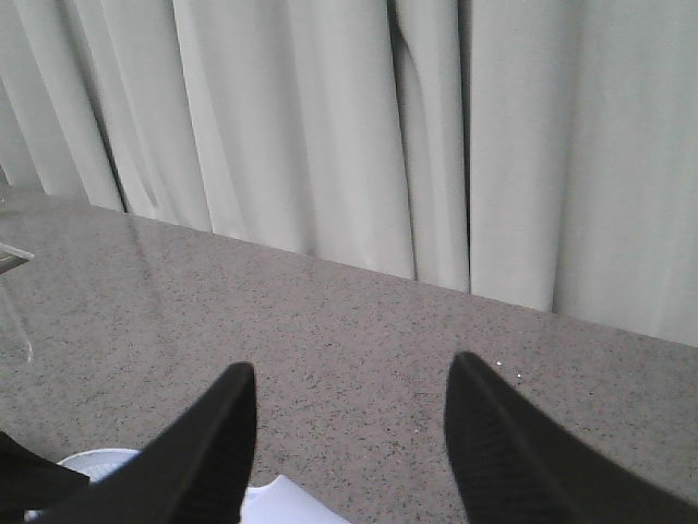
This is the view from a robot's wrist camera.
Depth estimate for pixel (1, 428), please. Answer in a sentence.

The camera's distance to pixel (1, 428) comes out to 515 millimetres.

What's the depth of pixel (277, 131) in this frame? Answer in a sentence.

The estimated depth of pixel (277, 131) from the camera is 716 millimetres.

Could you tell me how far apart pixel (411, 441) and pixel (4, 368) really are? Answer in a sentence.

A straight line from pixel (411, 441) to pixel (4, 368) would be 461 millimetres long.

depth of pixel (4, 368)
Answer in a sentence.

The depth of pixel (4, 368) is 600 millimetres.

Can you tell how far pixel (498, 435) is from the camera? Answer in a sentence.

The image puts pixel (498, 435) at a depth of 82 millimetres.

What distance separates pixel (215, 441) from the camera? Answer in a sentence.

The depth of pixel (215, 441) is 82 millimetres.

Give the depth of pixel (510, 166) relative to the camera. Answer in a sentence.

Looking through the camera, pixel (510, 166) is about 558 millimetres away.

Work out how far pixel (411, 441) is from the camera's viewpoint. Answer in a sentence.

The camera is separated from pixel (411, 441) by 460 millimetres.

